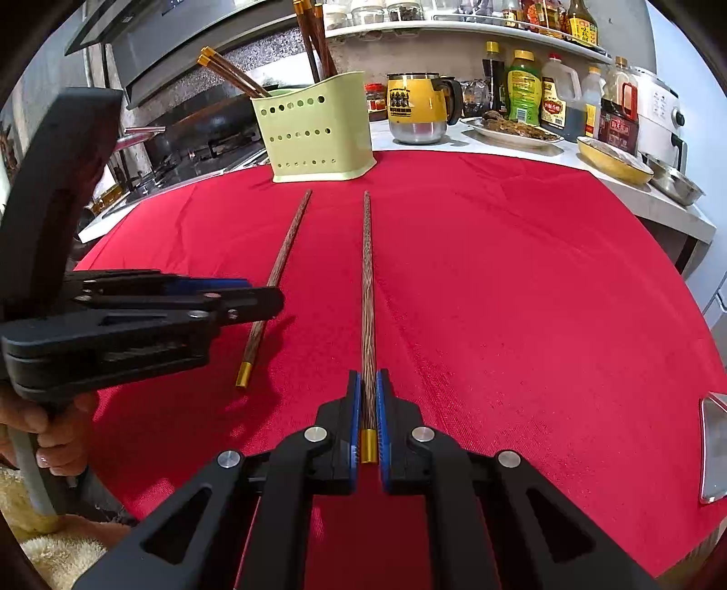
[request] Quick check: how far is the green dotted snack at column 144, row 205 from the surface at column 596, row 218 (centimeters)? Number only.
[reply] Not in view
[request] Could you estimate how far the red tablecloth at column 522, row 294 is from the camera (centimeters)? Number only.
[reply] 15.8
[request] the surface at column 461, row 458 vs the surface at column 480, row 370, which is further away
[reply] surface at column 480, row 370
